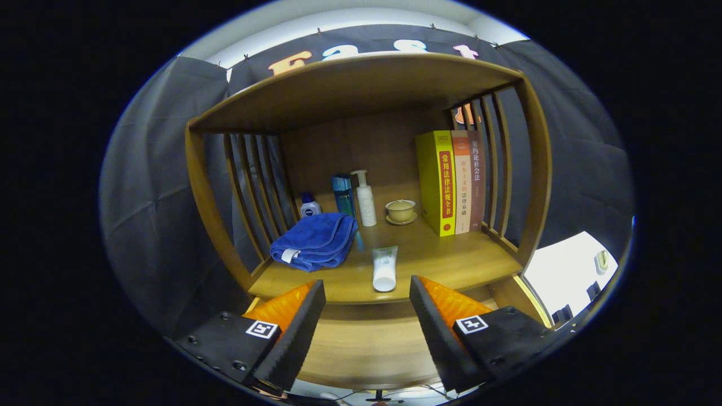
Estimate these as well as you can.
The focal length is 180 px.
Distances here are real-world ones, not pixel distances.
1. how far away is the spot at pixel (452, 325) from the spot at pixel (404, 214)
Round it.
48 cm
2. Compared to the spot at pixel (364, 120), how much farther from the lens is the spot at pixel (328, 176)? Round it.
8 cm
3. How far is the spot at pixel (271, 184) from where the picture was taken? Round it.
50 cm
4. Range to the spot at pixel (306, 172)? Round it.
58 cm
5. What is the distance between the camera and the spot at pixel (452, 325)? Round it.
7 cm
6. Determine the distance from the spot at pixel (306, 172) to the spot at pixel (325, 157). Round it.
9 cm
7. What distance is the spot at pixel (325, 157) from the camera at? Round it.
56 cm
8. How far does the camera sit from the spot at pixel (404, 214)? Round it.
55 cm
